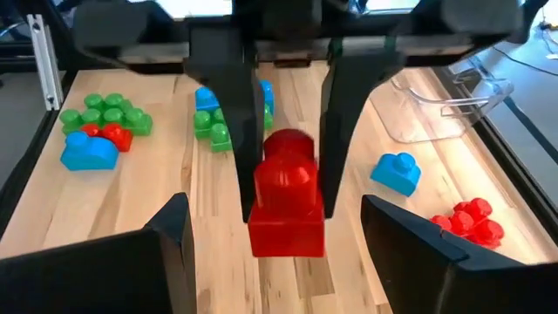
Between pixel (7, 74) and pixel (432, 174), the one more in the foreground is pixel (432, 174).
In camera coordinates, pixel (141, 119) has a depth of 0.444 metres.
Seen from the camera, pixel (93, 190) lies at a depth of 0.396 metres.
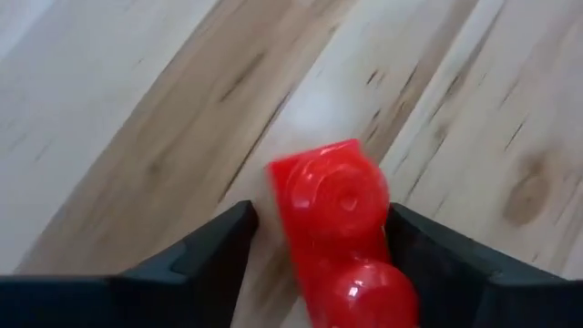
Between pixel (218, 286) and pixel (89, 157), the one more in the foreground is pixel (218, 286).
In camera coordinates, pixel (218, 15) has a depth of 0.101 metres.
Seen from the camera, pixel (45, 252) lies at a depth of 0.093 metres.
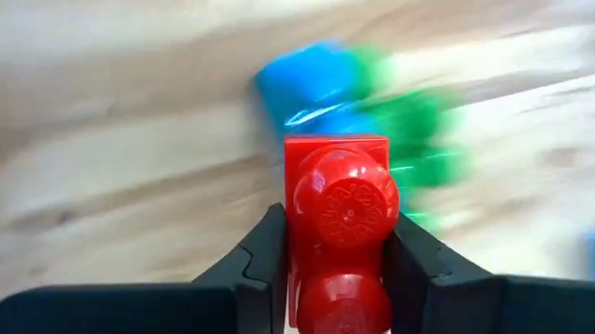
Between pixel (409, 263) and pixel (557, 141), the one more in the foreground is pixel (409, 263).
In camera coordinates, pixel (14, 126) has a depth of 0.147 metres.
Seen from the camera, pixel (532, 262) lies at a depth of 0.284 metres.
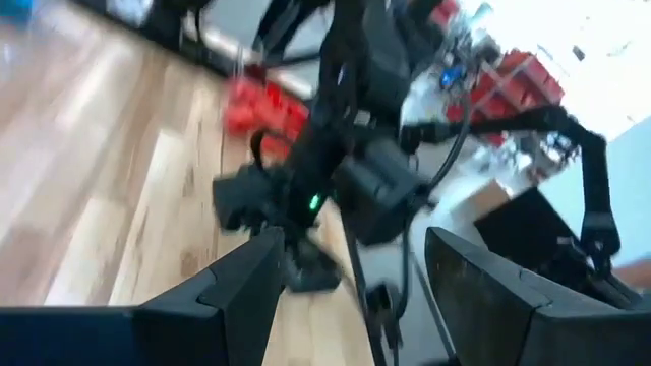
Between pixel (633, 157) and pixel (36, 255), the one more in the foreground is pixel (36, 255).
In camera coordinates, pixel (516, 234) has a depth of 3.340 metres.
Seen from the camera, pixel (633, 161) lies at a depth of 2.802 metres.
